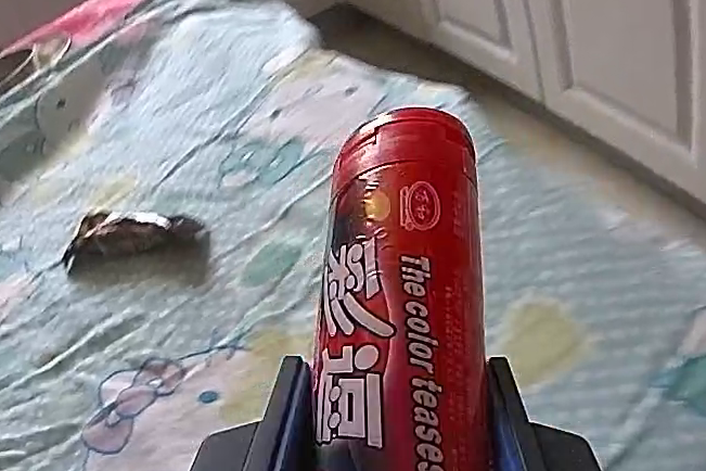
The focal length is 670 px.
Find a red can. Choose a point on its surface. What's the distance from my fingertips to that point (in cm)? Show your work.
Where the fingertips would meet: pixel (400, 398), depth ≈ 12.9 cm
Red can: pixel (401, 345), depth ≈ 10.3 cm
Forward = object depth - fingertip depth = 10.3 - 12.9 = -2.6 cm
Right of the fingertips ≈ 0.0 cm
Down from the fingertips ≈ -1.6 cm
Total distance = √(forward² + right² + down²) = √((-2.6)² + 0.0² + (-1.6)²) = 3.1 cm
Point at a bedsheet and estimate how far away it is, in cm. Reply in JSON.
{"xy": [141, 372], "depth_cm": 23.2}
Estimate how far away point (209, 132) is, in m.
0.348
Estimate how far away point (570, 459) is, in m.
0.088
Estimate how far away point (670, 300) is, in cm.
20.0
